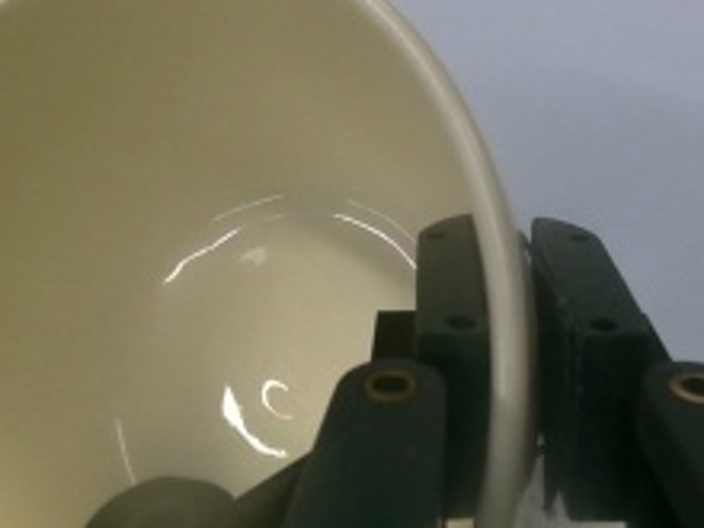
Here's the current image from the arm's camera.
the point at (x=33, y=75) depth estimate (cm): 13.0
the point at (x=609, y=494) compared to the cream bowl at (x=132, y=331), nearer: point at (x=609, y=494)
the point at (x=136, y=417) or the point at (x=107, y=17) farther away: point at (x=136, y=417)
the point at (x=580, y=200) depth (from camera) (cm): 24.0
farther from viewpoint the point at (x=545, y=126) vs the point at (x=161, y=440): point at (x=545, y=126)
the point at (x=161, y=440) / the cream bowl at (x=132, y=331) distance (cm): 2.5
